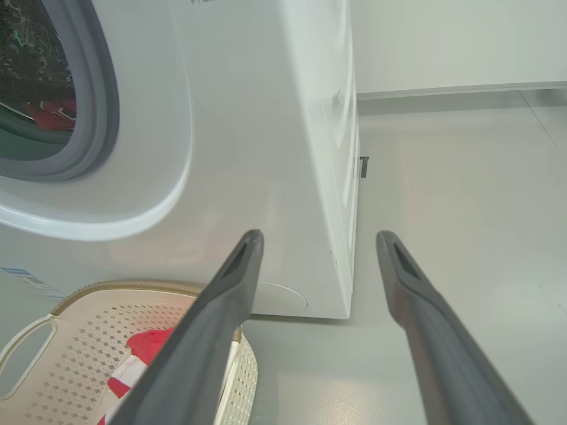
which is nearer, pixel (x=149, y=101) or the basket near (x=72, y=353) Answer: pixel (x=149, y=101)
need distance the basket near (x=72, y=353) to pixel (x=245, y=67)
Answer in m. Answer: approx. 0.458 m
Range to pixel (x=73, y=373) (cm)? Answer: approx. 40.9 cm
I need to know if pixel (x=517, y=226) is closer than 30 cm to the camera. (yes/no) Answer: no
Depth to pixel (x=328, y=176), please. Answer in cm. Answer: approx. 26.4 cm
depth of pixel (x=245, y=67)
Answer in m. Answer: approx. 0.183 m
